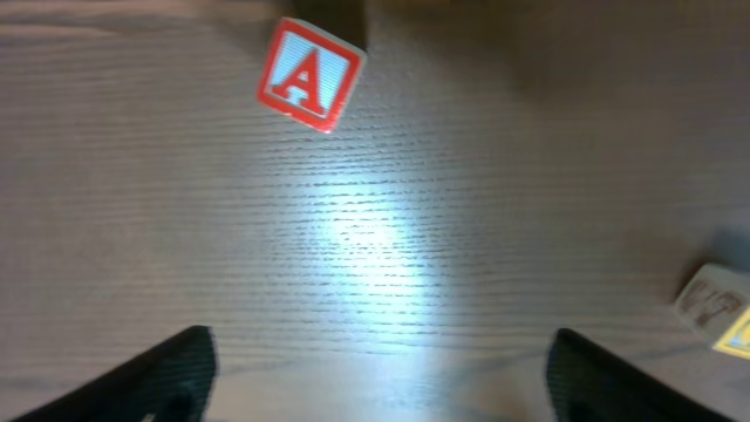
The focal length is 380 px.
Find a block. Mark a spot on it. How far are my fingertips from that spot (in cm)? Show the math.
Where the fingertips would meet: pixel (374, 346), depth ≈ 9.5 cm
Block: pixel (711, 305), depth ≈ 18.2 cm
Ahead = object depth - fingertip depth = 18.2 - 9.5 = 8.7 cm
Right of the fingertips ≈ 16.2 cm
Down from the fingertips ≈ 1.1 cm
Straight-line distance = √(ahead² + right² + down²) = √(8.7² + 16.2² + 1.1²) = 18.4 cm
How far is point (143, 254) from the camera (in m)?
0.20
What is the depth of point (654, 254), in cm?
19.0
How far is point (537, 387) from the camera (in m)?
0.23
